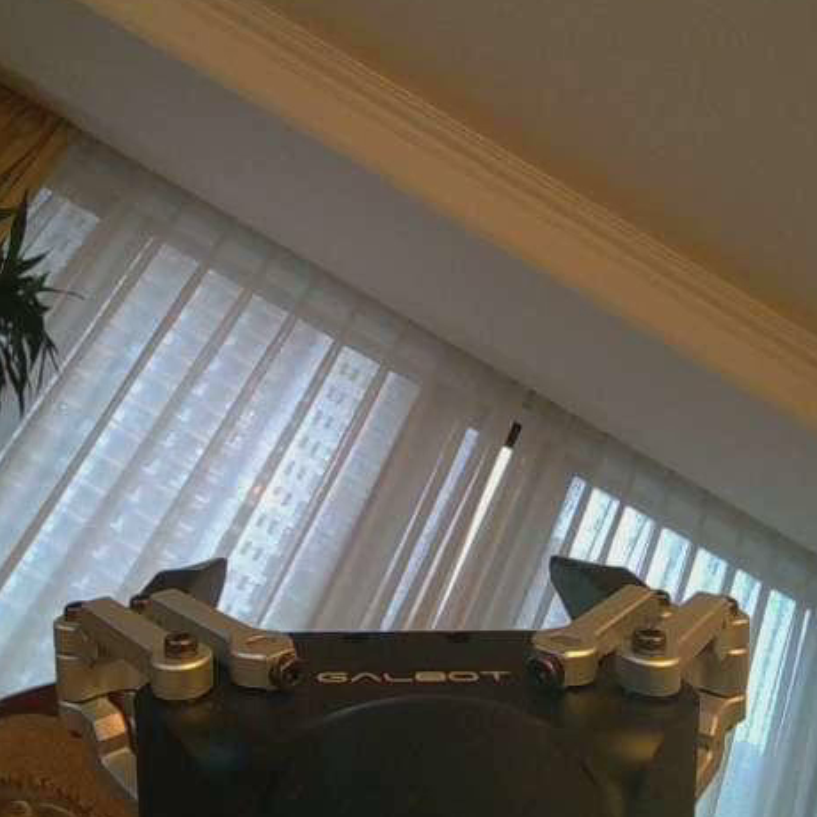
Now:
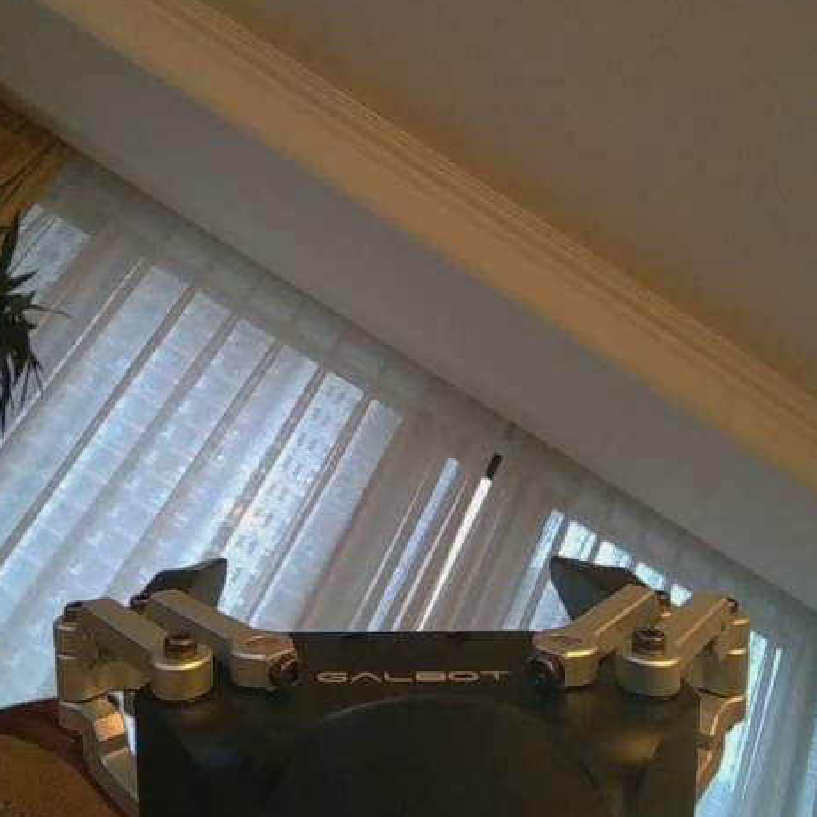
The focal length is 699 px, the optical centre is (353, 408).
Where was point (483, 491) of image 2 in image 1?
[504, 460]
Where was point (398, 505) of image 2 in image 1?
[419, 477]
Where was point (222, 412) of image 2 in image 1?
[237, 393]
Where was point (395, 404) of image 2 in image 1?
[412, 375]
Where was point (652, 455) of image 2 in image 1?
[676, 418]
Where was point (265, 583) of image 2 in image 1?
[287, 560]
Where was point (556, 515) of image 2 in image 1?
[578, 483]
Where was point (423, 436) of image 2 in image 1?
[441, 407]
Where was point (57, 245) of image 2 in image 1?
[66, 230]
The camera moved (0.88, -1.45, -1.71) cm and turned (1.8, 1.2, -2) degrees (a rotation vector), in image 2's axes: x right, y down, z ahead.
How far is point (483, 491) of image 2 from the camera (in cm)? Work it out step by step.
In image 1: (504, 460)
Lens distortion: small
With the camera's turn undone = (504, 460) rotated by (-1.8, -1.2, 2) degrees = (487, 487)
Disparity in x = 487 - 483 = 4 px, too small to triangulate
Depth ≈ 262.2 cm
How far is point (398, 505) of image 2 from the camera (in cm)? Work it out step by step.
In image 1: (419, 477)
Lens distortion: small
With the camera's turn undone = (419, 477) rotated by (-1.8, -1.2, 2) degrees = (402, 501)
Disparity in x = 402 - 398 = 4 px, too small to triangulate
Depth ≈ 251.8 cm
